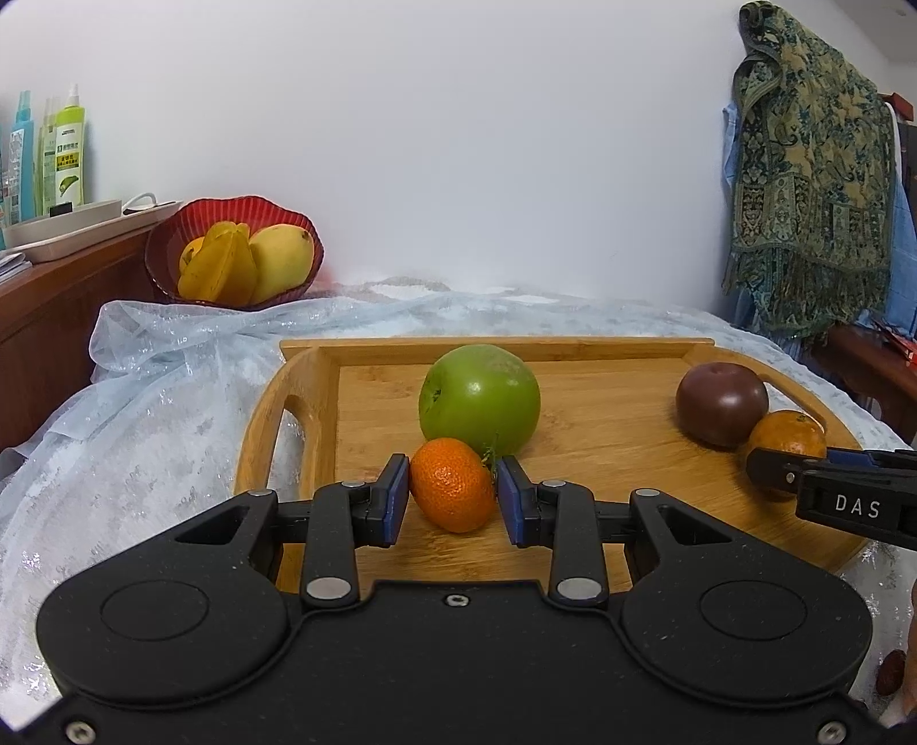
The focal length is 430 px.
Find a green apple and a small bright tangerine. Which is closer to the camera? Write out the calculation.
Green apple: pixel (479, 394), depth ≈ 18.7 cm
Small bright tangerine: pixel (450, 482), depth ≈ 14.9 cm
Compare the depths: 14.9 < 18.7
Closer to the camera: small bright tangerine
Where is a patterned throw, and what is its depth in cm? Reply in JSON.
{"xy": [807, 249], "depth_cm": 56.3}
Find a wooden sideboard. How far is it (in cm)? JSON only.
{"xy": [100, 278], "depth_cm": 31.7}
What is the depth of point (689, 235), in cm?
67.7
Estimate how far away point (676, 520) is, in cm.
8.5
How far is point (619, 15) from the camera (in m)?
0.489
